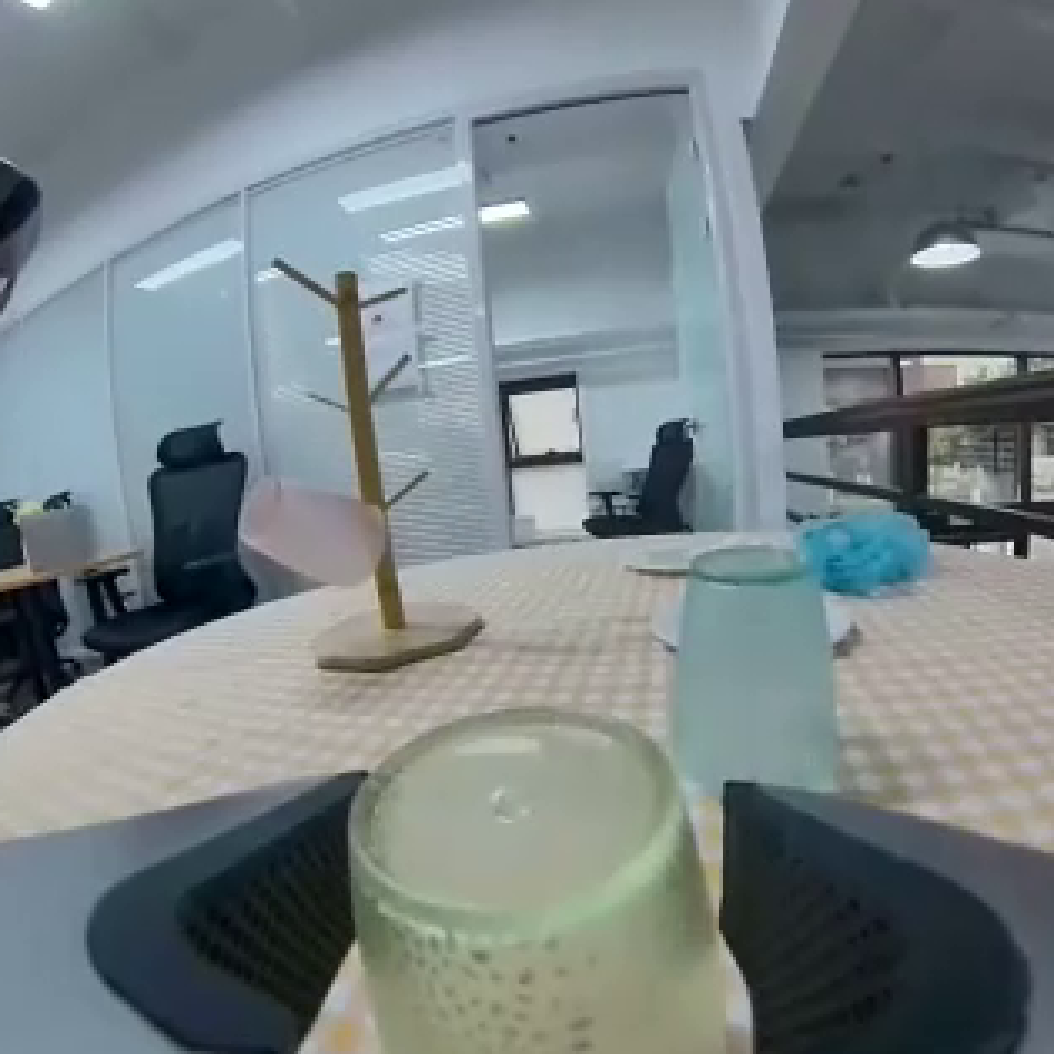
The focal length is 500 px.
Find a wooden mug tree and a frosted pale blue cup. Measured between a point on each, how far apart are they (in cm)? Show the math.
Wooden mug tree: at (399, 637), depth ≈ 42.1 cm
Frosted pale blue cup: at (754, 654), depth ≈ 18.4 cm
Gap across the image ≈ 21.1 cm
Depth gap = 42.1 - 18.4 = 23.7 cm
Straight-line distance = √(gap across the image² + depth gap²) = √(21.1² + 23.7²) = 31.7 cm
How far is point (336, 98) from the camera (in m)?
1.73
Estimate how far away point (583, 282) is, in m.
4.31
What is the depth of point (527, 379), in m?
5.14
